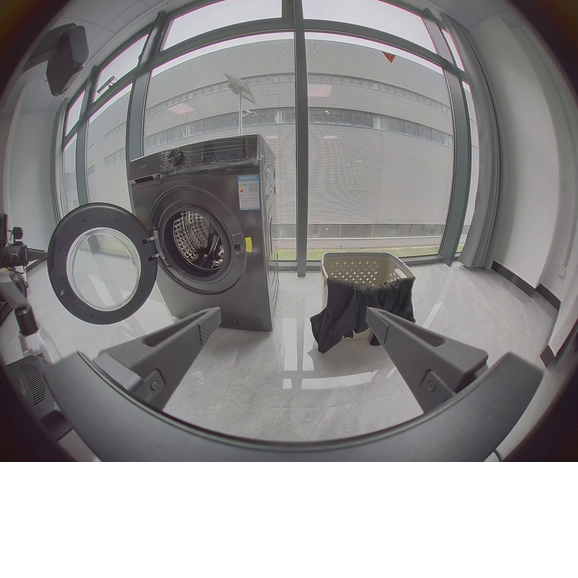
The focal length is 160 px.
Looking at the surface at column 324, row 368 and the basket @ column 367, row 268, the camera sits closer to the surface at column 324, row 368.
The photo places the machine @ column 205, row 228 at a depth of 632 millimeters.
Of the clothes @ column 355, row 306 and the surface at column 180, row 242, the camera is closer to the clothes @ column 355, row 306.
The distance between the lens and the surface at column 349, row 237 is 1213 millimeters.
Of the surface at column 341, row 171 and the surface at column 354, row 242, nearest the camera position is the surface at column 341, row 171.
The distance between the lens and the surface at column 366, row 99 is 851 millimeters.
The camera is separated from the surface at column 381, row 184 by 1068 millimeters.
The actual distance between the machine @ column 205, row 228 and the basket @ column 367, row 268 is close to 805 millimeters.
